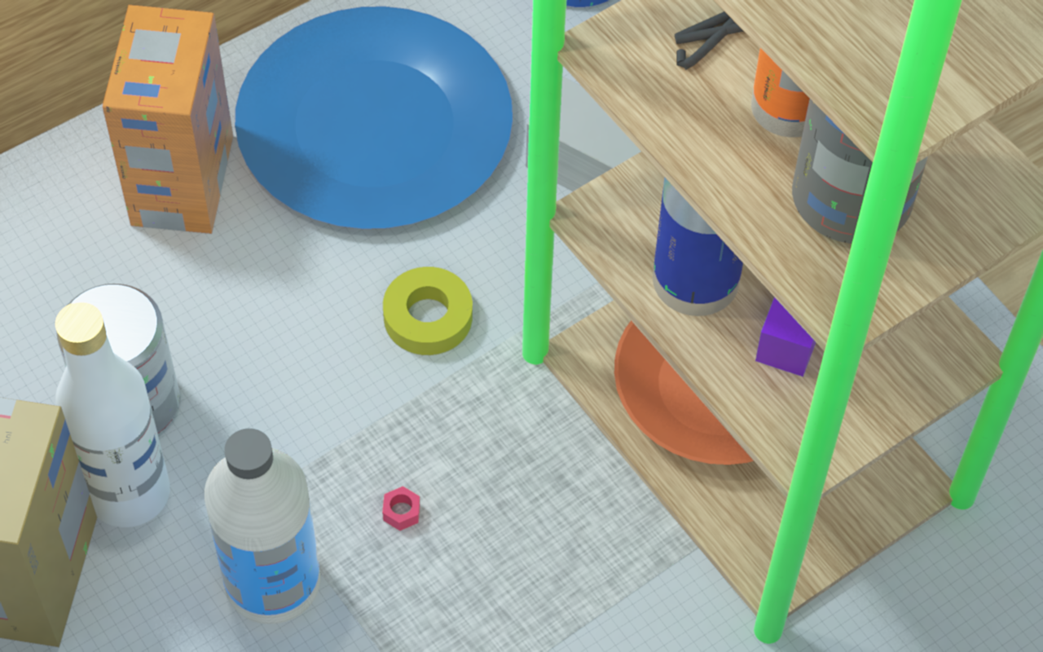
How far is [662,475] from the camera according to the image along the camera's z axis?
63.35 inches

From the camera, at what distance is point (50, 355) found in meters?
1.664

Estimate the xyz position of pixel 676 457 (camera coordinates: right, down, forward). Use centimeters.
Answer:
(11.3, 9.6, 161.7)

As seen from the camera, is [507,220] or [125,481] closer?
[125,481]

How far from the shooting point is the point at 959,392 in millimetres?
1440

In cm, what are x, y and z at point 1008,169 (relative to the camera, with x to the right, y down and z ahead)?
(28.7, -9.2, 131.1)

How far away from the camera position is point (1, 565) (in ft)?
4.705

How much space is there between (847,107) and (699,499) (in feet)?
1.796

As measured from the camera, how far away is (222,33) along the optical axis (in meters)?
2.042

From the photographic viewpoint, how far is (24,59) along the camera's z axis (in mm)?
1909

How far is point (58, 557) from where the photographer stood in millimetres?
1502

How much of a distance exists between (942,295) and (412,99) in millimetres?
641

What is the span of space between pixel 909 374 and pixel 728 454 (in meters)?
0.195

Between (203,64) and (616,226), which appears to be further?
(203,64)

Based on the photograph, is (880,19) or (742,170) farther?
(742,170)

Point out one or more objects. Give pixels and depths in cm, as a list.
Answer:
- box (169,118): 159.9 cm

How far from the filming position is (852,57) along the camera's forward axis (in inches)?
44.19

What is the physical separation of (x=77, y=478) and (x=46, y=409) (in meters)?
0.087
